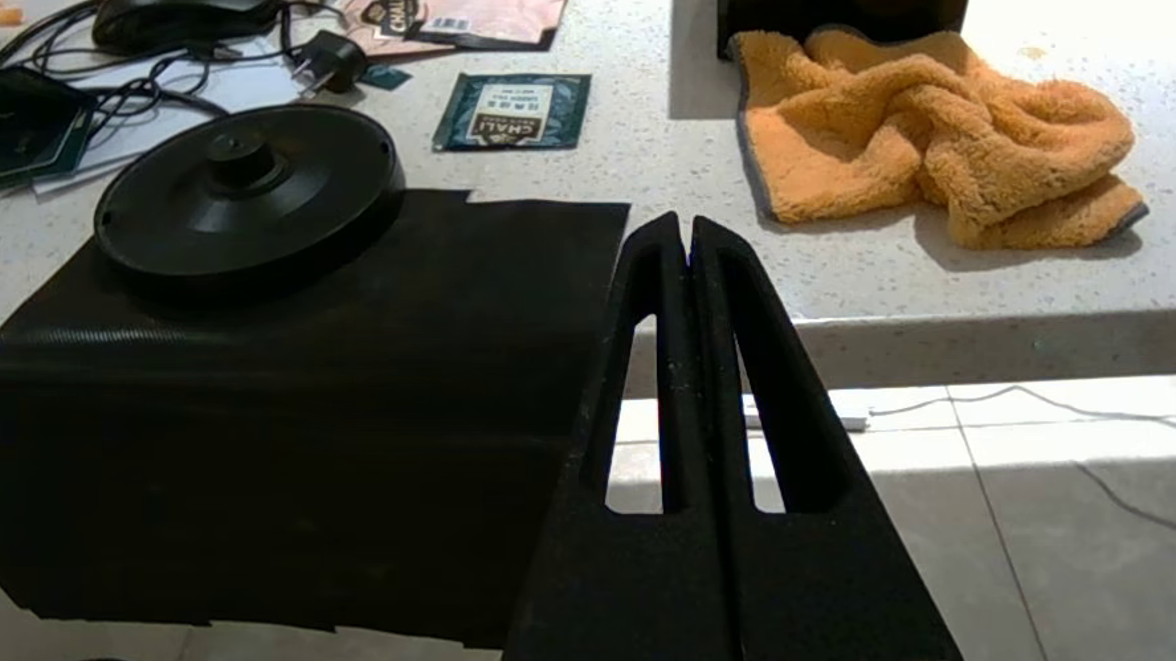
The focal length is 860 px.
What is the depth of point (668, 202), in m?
0.392
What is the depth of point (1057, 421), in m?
1.309
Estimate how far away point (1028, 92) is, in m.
0.369
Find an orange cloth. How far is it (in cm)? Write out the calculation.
Position in the image: (883, 126)
Edges: (741, 133), (1132, 146)
Size in the image = √((1132 − 741)² + (146 − 133)²) = 391 px
Actual size ≈ 16.6 cm
Distance from the camera = focal length × actual size / size in the image = 860 × 16.6 / 391 = 36.5 cm
